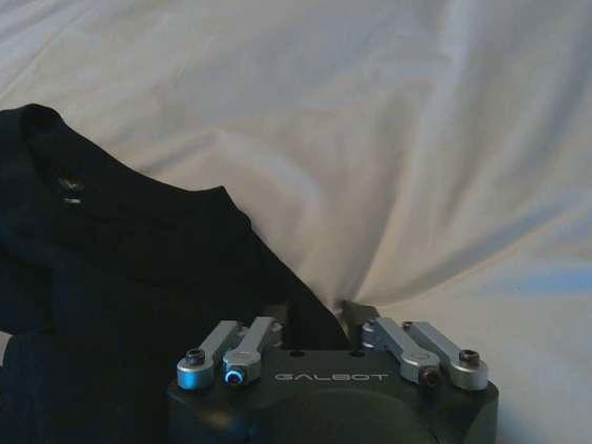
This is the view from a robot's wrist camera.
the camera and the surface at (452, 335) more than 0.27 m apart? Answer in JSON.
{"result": false}
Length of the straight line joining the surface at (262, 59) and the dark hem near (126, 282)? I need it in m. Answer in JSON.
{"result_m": 0.225}
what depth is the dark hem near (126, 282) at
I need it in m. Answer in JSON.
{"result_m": 0.210}
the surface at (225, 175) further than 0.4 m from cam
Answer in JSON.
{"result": false}
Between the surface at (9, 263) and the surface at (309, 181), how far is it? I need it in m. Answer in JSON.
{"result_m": 0.177}
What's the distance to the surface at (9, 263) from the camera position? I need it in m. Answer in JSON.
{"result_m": 0.225}
